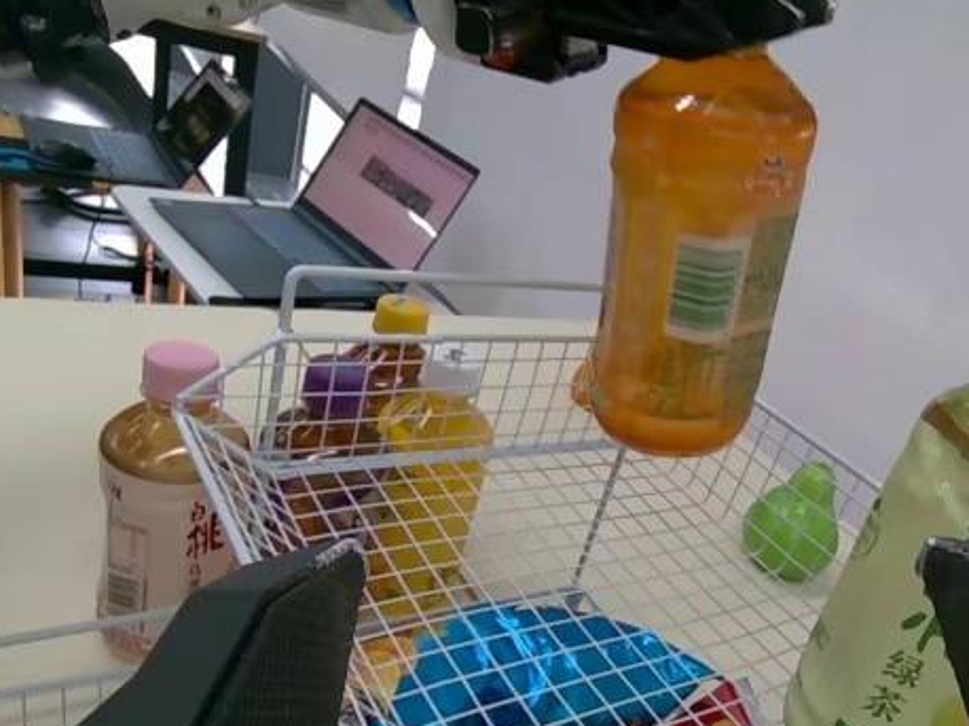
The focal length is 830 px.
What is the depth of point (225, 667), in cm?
6.6
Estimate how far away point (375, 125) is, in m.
1.21
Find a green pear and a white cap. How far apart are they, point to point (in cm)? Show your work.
Green pear: pixel (790, 538), depth: about 60.1 cm
White cap: pixel (451, 373), depth: about 40.2 cm
Offset across the image: about 23.2 cm
Depth offset = 60.1 - 40.2 = 19.9 cm
Total distance = sqrt(offset across the image^2 + depth offset^2) = sqrt(23.2^2 + 19.9^2) = 30.6 cm
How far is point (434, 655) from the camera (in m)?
0.31
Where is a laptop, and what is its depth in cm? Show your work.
Location: (386, 189)
Opposite edges: (214, 268), (451, 153)
Size in pixels = sqrt((451 - 214)^2 + (268 - 153)^2) = 263 px
True size: about 34.9 cm
Distance from the camera = focal length * true size / size in pixels = 830 * 34.9 / 263 = 110.1 cm
